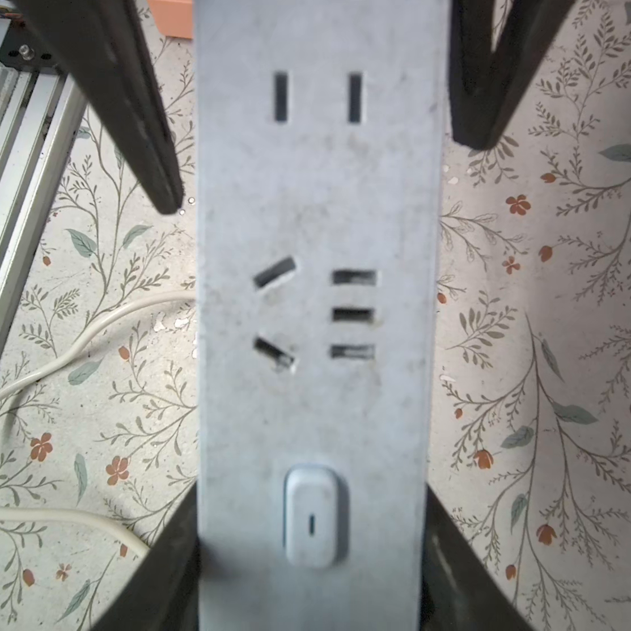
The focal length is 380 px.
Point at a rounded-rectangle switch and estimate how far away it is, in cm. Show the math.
Location: (311, 485)
Edge pixels: (312, 465), (312, 567)
Span in the image = 567 - 465 = 102 px
Physical span ≈ 1.7 cm
Distance from the camera = focal length × physical span / span in the image = 380 × 1.7 / 102 = 6.3 cm
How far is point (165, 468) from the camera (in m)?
0.276
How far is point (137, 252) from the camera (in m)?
0.315
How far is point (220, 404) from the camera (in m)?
0.066
